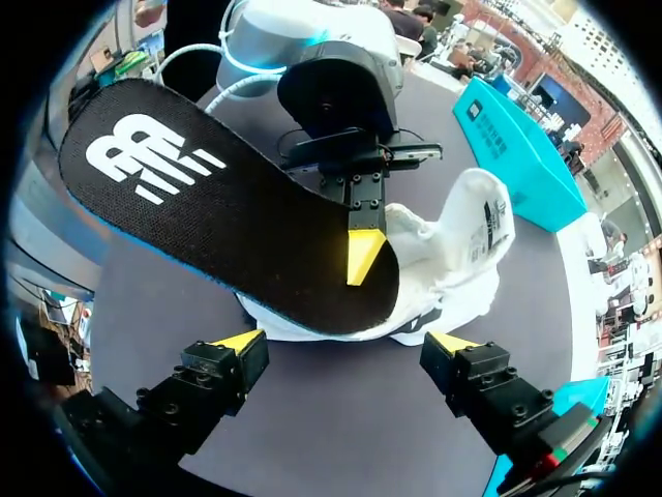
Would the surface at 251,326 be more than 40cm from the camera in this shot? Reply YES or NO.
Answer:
NO
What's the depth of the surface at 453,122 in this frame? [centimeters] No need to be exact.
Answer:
45
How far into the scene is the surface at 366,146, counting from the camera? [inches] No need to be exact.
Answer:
6
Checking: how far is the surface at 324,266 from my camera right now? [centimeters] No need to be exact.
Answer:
12
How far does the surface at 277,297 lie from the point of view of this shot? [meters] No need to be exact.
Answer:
0.09
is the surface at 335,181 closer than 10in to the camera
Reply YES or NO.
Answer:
YES
